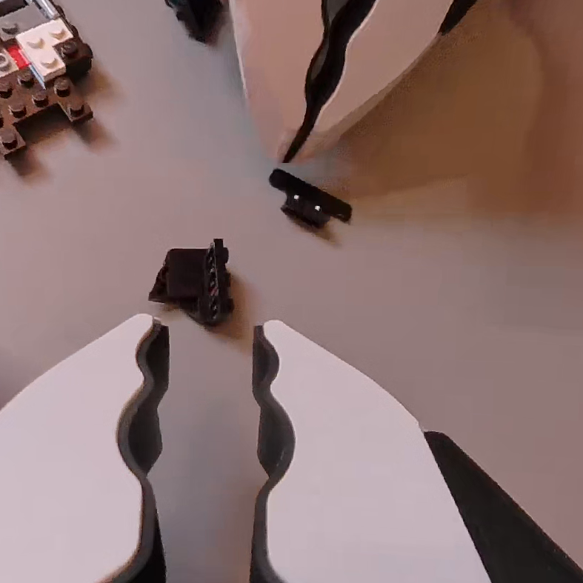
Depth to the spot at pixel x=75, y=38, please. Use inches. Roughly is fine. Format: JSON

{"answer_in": 8}

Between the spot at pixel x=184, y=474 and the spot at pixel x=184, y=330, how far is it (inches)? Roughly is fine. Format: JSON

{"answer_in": 2}

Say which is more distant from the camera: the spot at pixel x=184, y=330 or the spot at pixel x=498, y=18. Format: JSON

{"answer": "spot at pixel x=498, y=18"}

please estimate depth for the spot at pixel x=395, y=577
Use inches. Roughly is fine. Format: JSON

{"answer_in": 3}

